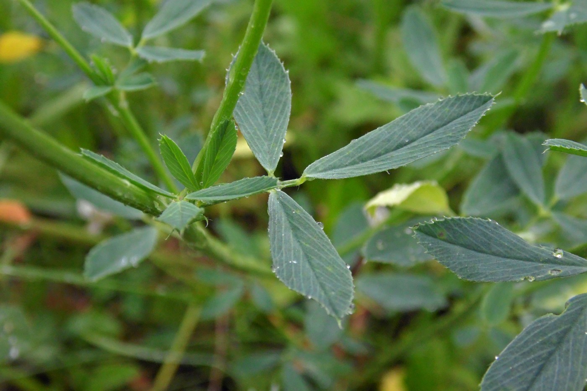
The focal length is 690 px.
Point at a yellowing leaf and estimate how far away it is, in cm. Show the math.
Pixel: (412, 198)
Edges: (367, 203), (448, 198)
Span in pixels = √((448 - 367)² + (203 - 198)²) = 81 px
Actual span ≈ 1.4 cm
Depth = focal length × actual span / span in pixels = 690 × 1.4 / 81 = 11.9 cm
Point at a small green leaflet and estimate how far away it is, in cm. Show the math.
Pixel: (405, 138)
Edges: (303, 175), (491, 102)
Span in pixels = √((491 - 303)² + (175 - 102)²) = 202 px
Actual span ≈ 2.7 cm
Depth = focal length × actual span / span in pixels = 690 × 2.7 / 202 = 9.2 cm
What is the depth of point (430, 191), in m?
0.119
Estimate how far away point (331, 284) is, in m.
0.084
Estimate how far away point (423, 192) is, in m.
0.119
